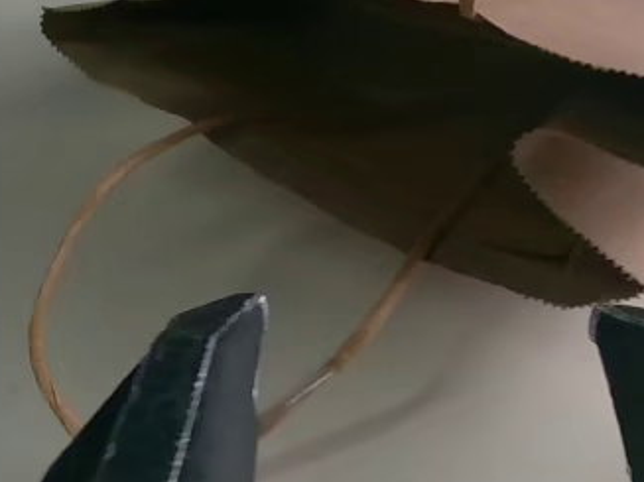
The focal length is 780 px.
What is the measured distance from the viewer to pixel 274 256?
0.240 m

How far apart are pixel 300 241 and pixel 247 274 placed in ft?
0.066

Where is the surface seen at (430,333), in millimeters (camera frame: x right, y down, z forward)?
(31, 26, 218)

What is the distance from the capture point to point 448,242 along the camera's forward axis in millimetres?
232

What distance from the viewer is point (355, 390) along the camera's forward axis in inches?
8.24

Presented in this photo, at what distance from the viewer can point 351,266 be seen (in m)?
0.235

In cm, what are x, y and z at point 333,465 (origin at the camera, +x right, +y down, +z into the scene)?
(0.3, 5.7, 19.7)

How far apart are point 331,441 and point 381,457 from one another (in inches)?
0.52

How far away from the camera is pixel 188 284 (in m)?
0.235

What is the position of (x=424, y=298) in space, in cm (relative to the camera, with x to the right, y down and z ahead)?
(3.0, 1.7, 22.5)

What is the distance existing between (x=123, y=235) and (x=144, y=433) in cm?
18.8

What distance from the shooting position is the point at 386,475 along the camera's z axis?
0.194m

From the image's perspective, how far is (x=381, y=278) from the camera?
23.1 cm

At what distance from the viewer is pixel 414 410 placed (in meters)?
0.204

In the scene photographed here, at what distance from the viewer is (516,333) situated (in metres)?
0.215

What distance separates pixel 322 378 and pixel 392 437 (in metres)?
0.026
